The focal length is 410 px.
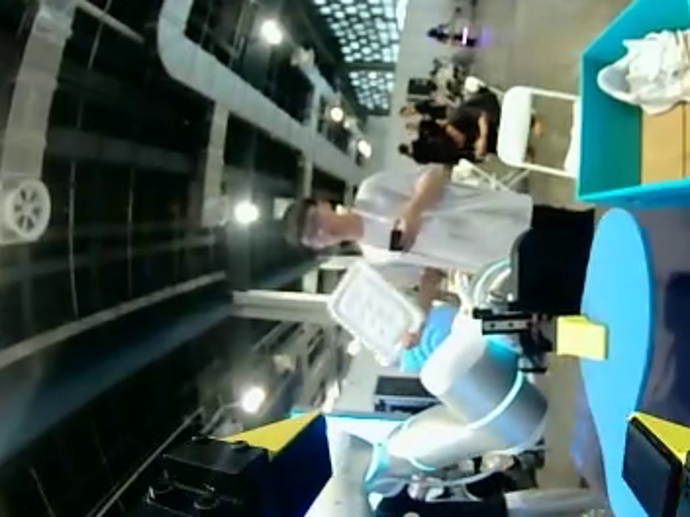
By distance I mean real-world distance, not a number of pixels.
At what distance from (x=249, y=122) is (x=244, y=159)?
0.60 meters

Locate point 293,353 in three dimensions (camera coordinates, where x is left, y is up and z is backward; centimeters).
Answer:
(94.1, -158.5, -693.9)

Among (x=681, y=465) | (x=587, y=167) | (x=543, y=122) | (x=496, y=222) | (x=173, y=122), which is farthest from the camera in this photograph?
(x=173, y=122)

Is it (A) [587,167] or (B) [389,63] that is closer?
(A) [587,167]

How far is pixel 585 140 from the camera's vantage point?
62.8 centimetres

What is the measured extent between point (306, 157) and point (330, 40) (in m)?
2.28

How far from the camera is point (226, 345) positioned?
6.11 meters

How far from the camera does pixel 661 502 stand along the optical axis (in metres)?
0.06

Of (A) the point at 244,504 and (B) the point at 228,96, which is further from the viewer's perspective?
(B) the point at 228,96

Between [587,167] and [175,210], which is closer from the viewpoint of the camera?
[587,167]

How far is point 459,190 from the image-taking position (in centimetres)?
163.3

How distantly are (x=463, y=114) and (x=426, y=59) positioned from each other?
317.1 centimetres

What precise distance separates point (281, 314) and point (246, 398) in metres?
1.60

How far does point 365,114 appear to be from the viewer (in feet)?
24.45

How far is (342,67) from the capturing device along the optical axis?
23.993 ft

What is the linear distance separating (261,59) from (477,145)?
14.258 ft

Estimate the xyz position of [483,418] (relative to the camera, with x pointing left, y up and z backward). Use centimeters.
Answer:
(-15.9, -19.6, -45.3)

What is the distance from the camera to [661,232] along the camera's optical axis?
0.55m

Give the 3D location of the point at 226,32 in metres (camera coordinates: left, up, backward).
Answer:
(2.017, 3.264, -5.371)

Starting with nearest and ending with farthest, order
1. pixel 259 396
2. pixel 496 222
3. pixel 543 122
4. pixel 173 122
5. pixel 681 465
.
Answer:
1. pixel 681 465
2. pixel 496 222
3. pixel 543 122
4. pixel 173 122
5. pixel 259 396

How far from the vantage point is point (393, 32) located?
6774 millimetres

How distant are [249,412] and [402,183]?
5962 millimetres

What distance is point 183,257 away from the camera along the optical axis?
17.845ft
